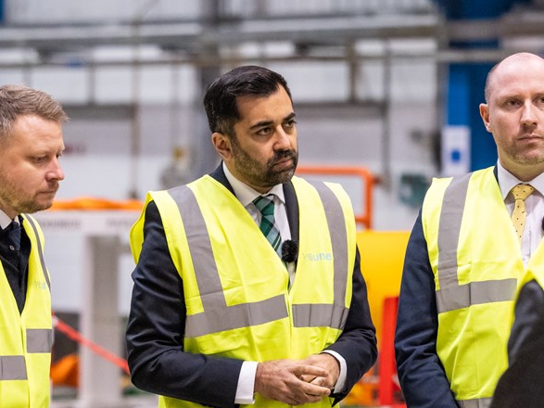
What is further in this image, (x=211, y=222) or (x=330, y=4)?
(x=330, y=4)

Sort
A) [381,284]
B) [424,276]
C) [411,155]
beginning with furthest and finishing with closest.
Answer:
1. [411,155]
2. [381,284]
3. [424,276]

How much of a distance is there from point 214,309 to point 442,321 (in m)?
0.57

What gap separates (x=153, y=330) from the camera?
6559 mm

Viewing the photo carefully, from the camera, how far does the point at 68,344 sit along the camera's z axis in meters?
25.7

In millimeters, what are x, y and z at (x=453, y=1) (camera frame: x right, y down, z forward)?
(1711, -1907, 24673)

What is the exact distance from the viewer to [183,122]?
2883 centimetres

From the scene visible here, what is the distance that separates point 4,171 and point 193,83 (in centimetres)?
2222

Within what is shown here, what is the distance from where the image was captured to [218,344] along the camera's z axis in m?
6.55

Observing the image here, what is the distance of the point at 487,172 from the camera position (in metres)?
6.68

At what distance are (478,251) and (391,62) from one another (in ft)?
66.4

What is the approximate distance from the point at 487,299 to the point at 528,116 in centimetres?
47

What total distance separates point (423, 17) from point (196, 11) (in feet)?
13.1

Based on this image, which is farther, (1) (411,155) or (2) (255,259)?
(1) (411,155)

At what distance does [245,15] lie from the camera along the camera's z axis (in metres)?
28.4

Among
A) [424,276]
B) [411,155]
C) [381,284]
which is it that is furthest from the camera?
[411,155]

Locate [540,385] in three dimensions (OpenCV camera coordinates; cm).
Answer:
(47, 32, 458)

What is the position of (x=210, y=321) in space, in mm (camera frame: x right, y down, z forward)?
(-154, 294, 6561)

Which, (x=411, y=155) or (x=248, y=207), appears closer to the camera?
(x=248, y=207)

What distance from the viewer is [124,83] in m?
29.5

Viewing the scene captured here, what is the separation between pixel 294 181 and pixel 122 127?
22.6 m

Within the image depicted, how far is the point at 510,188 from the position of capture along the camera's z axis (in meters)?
6.61

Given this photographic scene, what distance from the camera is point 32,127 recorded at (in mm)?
6448
